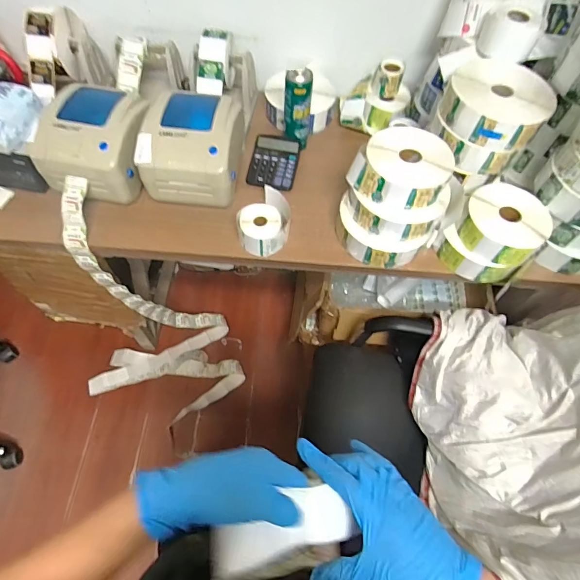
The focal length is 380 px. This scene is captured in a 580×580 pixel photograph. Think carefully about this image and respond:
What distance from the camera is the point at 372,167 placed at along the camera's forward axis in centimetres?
73.6

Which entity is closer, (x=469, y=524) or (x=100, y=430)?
(x=469, y=524)

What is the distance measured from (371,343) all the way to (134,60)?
1.018 metres

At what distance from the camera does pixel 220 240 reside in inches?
36.05

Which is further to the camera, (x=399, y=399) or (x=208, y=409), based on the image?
(x=208, y=409)

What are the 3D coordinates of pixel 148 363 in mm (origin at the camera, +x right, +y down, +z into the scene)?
(-541, 281, 1465)

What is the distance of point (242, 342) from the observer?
1.524 meters

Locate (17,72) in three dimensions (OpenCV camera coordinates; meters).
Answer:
(-0.707, -0.564, 0.994)

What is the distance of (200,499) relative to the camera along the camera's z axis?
310 millimetres

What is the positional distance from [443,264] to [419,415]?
0.382 meters

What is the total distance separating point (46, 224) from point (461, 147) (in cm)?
91.5

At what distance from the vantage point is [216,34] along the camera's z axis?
0.928 meters

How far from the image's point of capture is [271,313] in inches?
64.88

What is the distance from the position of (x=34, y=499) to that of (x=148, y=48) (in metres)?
1.416

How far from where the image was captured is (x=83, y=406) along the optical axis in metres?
1.382

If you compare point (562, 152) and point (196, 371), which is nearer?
point (562, 152)

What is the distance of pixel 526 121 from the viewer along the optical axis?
714 millimetres

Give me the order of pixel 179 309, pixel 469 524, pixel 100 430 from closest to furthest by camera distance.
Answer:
pixel 469 524
pixel 100 430
pixel 179 309

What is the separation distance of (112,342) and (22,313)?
0.363 m

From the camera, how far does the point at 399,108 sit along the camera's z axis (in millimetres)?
1035

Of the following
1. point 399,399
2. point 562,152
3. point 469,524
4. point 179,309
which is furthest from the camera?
point 179,309

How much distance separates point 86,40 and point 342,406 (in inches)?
46.78

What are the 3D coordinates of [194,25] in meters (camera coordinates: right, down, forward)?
(-0.268, -0.737, 1.071)
